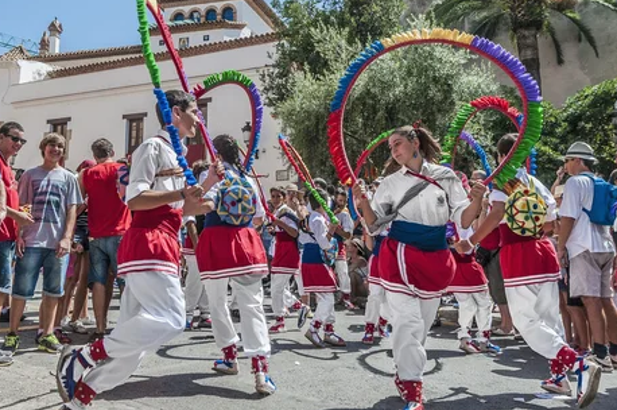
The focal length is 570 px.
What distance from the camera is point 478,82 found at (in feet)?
62.0

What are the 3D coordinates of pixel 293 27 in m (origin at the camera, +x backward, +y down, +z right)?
(-23.69, -7.36, -0.63)

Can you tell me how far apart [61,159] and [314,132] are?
46.1 ft

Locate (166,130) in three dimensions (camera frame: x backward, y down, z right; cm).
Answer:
(-388, -50, -95)

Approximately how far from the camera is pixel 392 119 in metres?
18.8

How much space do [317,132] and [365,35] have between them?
16.7 feet

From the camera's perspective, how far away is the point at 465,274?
6.68m

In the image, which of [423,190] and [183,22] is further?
[183,22]

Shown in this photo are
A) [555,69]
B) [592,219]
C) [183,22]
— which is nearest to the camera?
[592,219]

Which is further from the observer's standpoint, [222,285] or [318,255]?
[318,255]

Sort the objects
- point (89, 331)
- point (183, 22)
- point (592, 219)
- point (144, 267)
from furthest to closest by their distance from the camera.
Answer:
point (183, 22), point (89, 331), point (592, 219), point (144, 267)

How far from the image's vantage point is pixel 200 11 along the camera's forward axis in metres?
38.4

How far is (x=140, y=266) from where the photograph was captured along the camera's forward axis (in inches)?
140

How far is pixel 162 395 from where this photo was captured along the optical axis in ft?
14.1

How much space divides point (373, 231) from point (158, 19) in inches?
84.3

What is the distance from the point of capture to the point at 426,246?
4.05 meters

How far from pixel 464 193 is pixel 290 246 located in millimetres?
3960

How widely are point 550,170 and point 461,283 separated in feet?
52.7

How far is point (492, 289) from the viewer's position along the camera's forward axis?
7575 mm

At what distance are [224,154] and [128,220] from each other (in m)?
1.78

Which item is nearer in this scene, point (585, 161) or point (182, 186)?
point (182, 186)

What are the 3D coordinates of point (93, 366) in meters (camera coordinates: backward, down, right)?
(-3.38, 0.94, -1.25)

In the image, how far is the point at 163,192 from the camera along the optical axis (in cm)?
361
